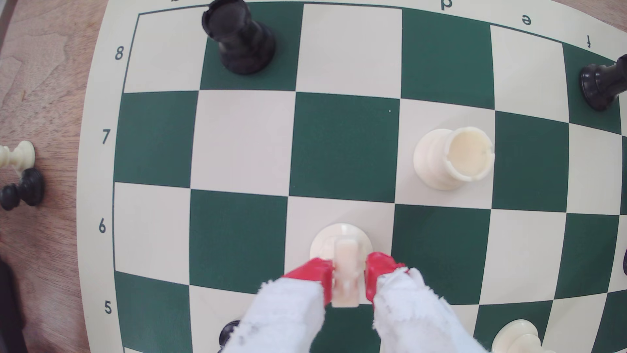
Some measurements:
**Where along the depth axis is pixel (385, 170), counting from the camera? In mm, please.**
Looks like 140 mm.

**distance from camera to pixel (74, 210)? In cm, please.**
14.5 cm from the camera.

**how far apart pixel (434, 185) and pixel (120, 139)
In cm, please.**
Approximately 12.2 cm.

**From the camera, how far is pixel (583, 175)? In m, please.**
0.138 m, roughly.

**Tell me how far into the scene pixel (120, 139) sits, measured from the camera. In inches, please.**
That's 5.6 in.

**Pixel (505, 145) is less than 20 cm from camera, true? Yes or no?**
yes

